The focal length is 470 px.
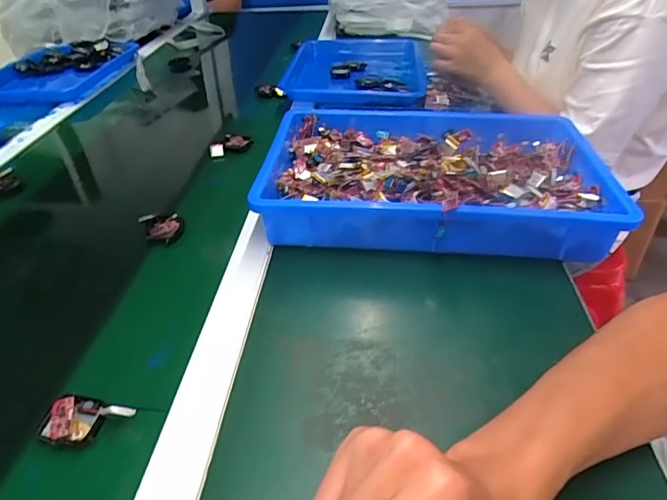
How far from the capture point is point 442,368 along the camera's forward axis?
388 millimetres

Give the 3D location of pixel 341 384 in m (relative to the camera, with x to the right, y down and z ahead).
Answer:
(0.006, 0.104, 0.370)

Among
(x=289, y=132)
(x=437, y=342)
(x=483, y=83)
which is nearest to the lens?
(x=437, y=342)

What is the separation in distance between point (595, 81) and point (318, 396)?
0.602m

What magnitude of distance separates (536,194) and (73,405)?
1.541 feet

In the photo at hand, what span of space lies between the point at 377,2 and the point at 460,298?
945 mm

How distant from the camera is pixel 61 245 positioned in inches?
83.75

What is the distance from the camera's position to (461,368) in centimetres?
38.9

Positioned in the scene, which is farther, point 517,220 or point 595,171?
point 595,171

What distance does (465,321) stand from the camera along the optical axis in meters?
0.433

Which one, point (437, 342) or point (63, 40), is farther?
point (63, 40)

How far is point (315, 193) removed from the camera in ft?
1.685

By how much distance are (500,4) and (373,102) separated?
145.5 cm

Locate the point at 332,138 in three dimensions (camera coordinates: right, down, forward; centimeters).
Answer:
(-0.1, -14.6, 62.0)

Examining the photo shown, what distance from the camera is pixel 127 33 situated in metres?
1.144

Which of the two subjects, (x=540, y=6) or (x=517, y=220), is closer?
(x=517, y=220)

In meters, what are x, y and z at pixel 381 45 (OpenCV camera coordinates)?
(0.104, -0.441, 1.021)

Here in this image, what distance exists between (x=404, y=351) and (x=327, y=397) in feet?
0.256

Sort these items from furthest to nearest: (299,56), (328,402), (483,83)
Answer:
(299,56) → (483,83) → (328,402)

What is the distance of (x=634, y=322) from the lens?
347 mm

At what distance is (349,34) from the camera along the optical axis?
121.0 centimetres

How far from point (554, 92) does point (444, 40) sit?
195 millimetres

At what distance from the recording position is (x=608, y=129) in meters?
0.683
